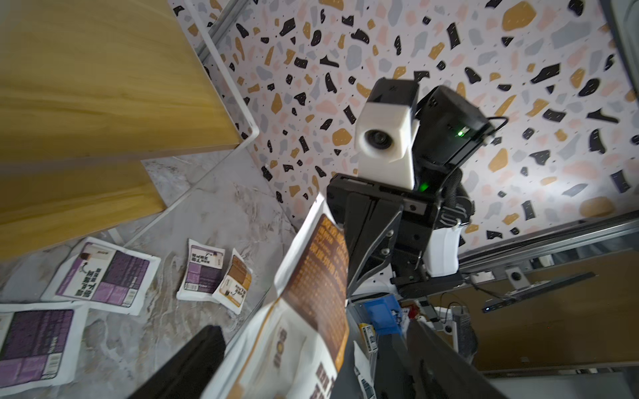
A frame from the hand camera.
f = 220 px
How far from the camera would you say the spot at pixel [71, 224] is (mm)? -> 244
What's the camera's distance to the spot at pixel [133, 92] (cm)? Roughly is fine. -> 17
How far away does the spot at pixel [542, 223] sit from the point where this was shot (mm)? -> 631
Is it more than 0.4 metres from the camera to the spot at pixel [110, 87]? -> no
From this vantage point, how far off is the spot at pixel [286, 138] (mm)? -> 807
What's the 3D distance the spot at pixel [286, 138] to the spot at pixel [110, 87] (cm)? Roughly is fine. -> 66
